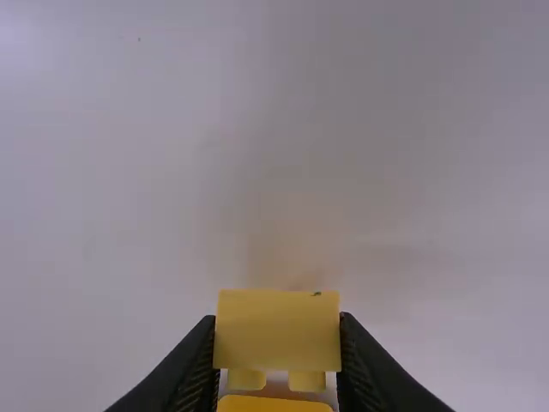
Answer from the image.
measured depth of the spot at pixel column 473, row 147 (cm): 10.5
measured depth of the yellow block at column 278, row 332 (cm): 8.6
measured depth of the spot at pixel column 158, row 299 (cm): 13.9
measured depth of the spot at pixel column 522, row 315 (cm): 12.9
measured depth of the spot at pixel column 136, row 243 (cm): 12.8
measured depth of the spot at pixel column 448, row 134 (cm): 10.4
